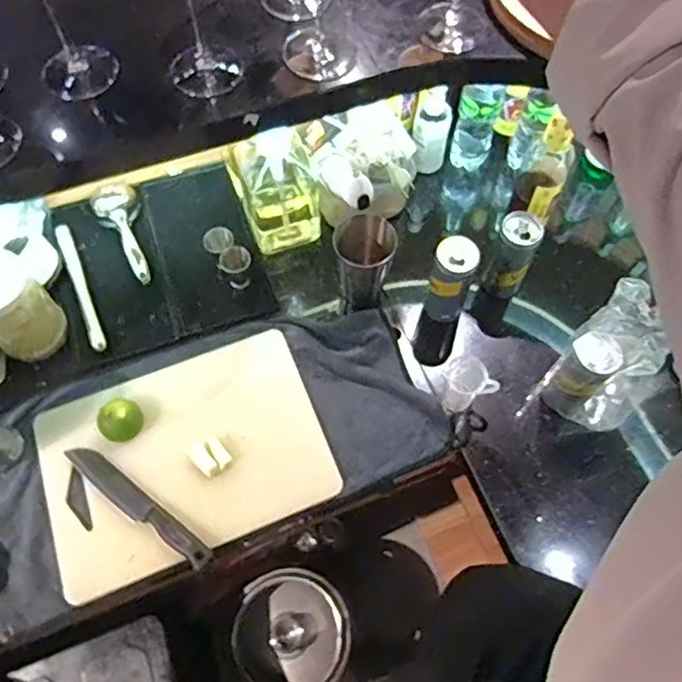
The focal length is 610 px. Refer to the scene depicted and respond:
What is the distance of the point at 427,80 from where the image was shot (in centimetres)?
66.2

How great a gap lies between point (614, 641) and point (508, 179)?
31.78 inches

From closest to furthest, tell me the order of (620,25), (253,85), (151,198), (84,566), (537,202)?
1. (620,25)
2. (253,85)
3. (84,566)
4. (537,202)
5. (151,198)

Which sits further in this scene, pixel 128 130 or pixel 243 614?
pixel 243 614

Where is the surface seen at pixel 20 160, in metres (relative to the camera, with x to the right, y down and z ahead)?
(-0.336, -0.190, 0.635)

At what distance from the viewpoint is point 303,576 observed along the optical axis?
116.7 cm

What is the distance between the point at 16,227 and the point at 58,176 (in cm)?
23.0

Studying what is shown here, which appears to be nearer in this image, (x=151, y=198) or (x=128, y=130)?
(x=128, y=130)

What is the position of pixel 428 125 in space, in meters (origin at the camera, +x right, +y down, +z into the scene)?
(0.129, -0.319, 0.881)

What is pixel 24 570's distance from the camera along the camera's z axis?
28.40 inches

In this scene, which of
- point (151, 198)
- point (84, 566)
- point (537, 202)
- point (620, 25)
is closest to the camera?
point (620, 25)

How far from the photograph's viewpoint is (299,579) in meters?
1.172

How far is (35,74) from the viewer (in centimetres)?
63.2

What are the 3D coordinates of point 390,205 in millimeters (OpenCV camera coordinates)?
(73, -203, 899)

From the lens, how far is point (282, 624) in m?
1.160

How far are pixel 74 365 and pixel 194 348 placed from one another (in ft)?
0.528

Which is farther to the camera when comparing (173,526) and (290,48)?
(173,526)

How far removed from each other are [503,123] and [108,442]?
74.0 cm

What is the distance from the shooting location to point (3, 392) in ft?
2.652

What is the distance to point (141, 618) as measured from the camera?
1.010 m

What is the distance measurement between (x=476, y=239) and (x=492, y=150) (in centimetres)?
28.3

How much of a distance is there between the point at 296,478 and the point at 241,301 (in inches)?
10.39

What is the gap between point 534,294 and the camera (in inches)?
47.71
